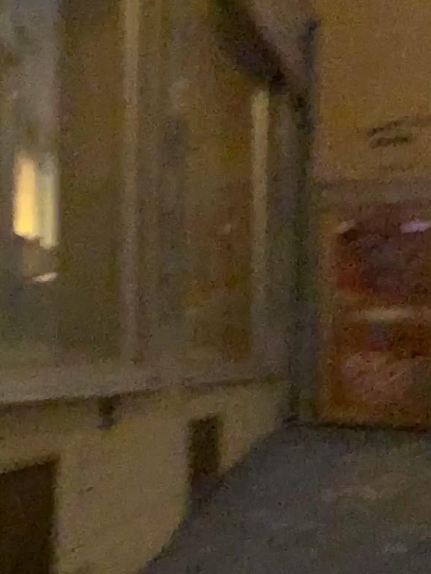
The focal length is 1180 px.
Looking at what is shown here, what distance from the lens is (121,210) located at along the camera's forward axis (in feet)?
12.8

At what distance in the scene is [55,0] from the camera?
3555 mm

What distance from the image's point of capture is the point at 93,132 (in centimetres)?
374

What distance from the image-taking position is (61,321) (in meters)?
3.50

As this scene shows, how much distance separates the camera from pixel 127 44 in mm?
3948

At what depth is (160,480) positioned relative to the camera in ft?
12.4

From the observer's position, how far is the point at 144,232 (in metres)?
4.03
